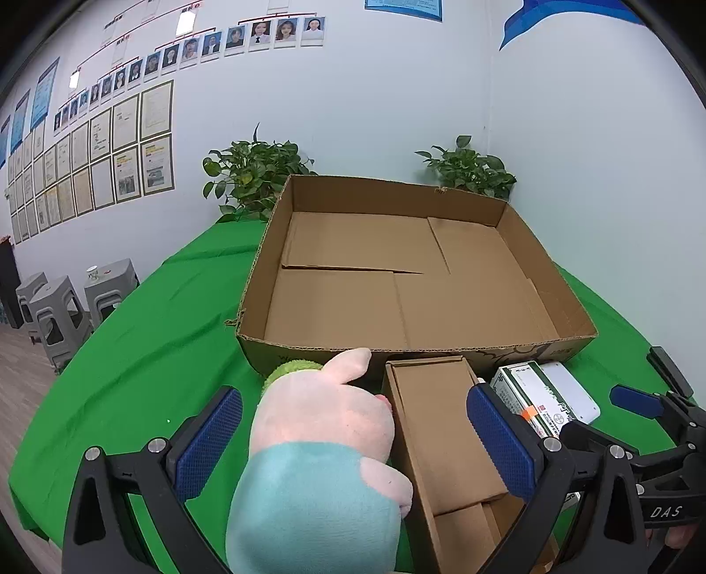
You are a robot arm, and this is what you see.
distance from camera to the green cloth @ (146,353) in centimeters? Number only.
29.6
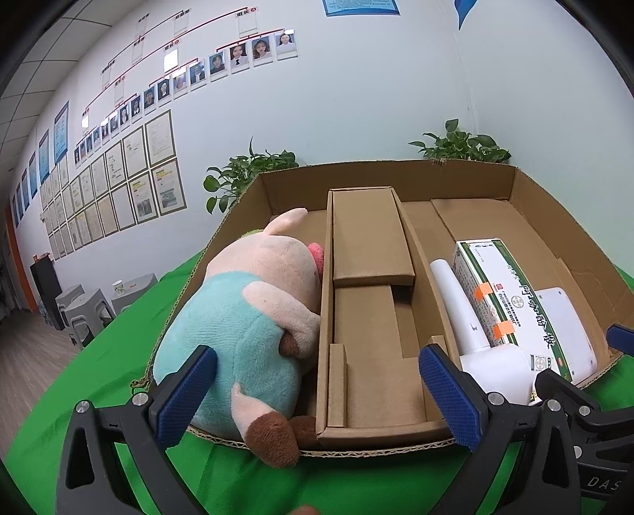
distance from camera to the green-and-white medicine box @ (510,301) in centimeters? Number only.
15.5
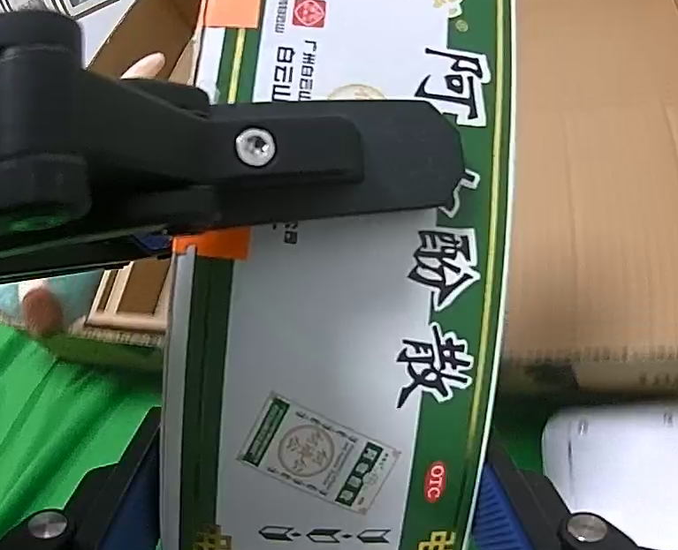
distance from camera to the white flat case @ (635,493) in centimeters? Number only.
15.5
